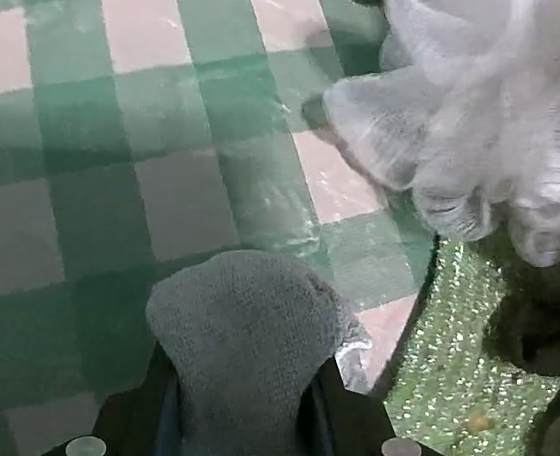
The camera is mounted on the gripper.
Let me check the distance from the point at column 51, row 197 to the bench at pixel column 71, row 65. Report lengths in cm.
4.9
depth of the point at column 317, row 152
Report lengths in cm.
19.3
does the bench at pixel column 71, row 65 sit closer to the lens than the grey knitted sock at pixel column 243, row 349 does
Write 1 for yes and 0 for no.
0
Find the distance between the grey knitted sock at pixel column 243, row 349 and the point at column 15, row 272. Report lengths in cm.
8.6
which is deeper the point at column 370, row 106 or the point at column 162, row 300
point at column 370, row 106
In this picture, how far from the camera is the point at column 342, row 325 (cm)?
10.9
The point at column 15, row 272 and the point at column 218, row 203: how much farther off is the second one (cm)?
2.9
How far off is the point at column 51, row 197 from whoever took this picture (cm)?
15.7
